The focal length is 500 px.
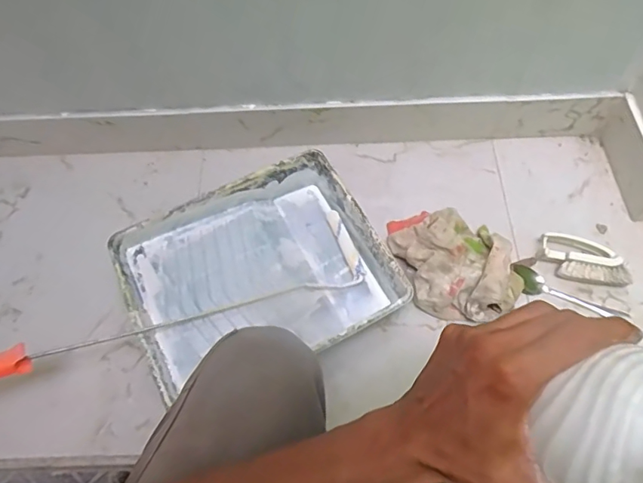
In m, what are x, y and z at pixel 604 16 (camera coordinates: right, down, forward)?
(0.393, -0.313, 0.695)

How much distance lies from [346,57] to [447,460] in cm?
62.1

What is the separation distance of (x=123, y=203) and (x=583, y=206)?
743 millimetres

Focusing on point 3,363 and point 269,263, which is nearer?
point 3,363

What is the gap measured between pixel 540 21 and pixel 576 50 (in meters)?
0.071

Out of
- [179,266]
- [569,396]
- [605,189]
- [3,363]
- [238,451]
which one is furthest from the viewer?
[605,189]

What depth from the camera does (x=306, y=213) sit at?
79.5cm

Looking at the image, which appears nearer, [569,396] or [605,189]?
[569,396]

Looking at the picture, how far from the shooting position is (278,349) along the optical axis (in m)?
0.417

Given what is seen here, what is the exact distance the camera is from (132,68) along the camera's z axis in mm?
735

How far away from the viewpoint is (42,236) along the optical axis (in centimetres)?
79.9

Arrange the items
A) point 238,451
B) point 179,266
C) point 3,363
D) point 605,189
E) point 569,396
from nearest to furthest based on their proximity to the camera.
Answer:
point 569,396 < point 238,451 < point 3,363 < point 179,266 < point 605,189

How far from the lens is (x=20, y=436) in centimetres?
65.6

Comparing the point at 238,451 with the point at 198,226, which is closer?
the point at 238,451

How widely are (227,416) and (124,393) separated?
0.355m

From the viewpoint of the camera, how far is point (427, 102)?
31.05 inches

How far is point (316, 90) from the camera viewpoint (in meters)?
0.765

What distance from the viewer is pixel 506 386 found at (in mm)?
268

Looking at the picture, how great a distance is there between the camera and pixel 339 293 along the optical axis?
73.5cm

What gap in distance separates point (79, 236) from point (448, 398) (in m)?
0.693

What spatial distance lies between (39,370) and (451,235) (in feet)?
1.940

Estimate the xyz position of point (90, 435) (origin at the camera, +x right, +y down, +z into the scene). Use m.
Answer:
(-0.299, 0.252, 0.648)

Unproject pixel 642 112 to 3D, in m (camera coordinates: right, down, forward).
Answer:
(0.491, -0.198, 0.763)
